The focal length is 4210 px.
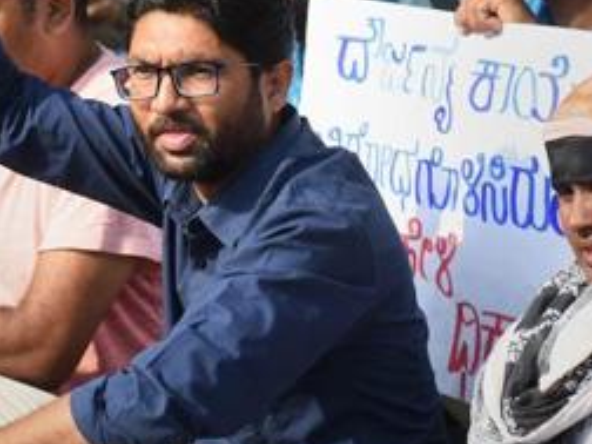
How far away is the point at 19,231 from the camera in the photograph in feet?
31.3

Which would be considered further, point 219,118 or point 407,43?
point 407,43

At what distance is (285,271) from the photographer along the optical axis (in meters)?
7.37

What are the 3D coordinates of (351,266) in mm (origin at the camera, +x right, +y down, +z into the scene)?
(98, 79, 7465)

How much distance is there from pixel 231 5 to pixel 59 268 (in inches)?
48.5

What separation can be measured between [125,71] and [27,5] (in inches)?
67.1

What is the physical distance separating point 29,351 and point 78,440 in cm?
152

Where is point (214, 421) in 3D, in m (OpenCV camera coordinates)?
(-0.14, 0.34, 7.27)

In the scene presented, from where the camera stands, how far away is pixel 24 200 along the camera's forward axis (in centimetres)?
948

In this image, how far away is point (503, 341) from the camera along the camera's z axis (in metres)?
7.12

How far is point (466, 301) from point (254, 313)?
167cm

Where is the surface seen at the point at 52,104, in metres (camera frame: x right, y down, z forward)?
(-0.49, -0.24, 8.43)

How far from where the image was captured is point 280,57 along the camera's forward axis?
7.90m

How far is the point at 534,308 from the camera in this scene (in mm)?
7157

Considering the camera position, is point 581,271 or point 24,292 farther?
point 24,292

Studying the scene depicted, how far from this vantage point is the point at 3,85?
330 inches

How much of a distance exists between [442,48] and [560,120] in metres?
1.99

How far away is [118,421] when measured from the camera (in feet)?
23.8

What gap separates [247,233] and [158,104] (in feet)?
1.11

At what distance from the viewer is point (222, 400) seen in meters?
7.24

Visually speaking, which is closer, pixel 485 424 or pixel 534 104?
pixel 485 424
